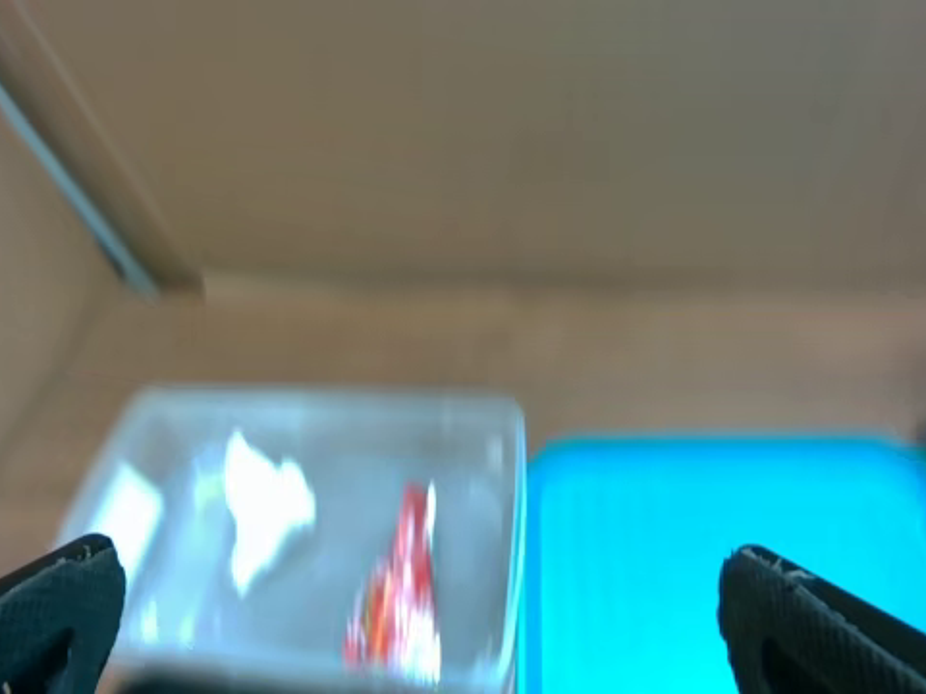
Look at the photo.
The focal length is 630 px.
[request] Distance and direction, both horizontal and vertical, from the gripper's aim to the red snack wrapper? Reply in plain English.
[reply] To center the red snack wrapper on the tool axis, the gripper moves 0.9 inches to the left and 11.5 inches down.
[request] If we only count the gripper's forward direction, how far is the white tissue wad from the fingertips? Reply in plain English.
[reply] Measured along the approach axis, the fingertips are short of the white tissue wad by 12.5 inches.
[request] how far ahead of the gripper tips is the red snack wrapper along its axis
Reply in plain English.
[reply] The forward offset of the red snack wrapper from the gripper's fingertips along the approach axis is 9.0 inches.
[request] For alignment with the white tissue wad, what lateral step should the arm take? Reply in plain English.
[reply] Relative to the jaws, the side-to-side position of the white tissue wad is 4.7 inches to the left.
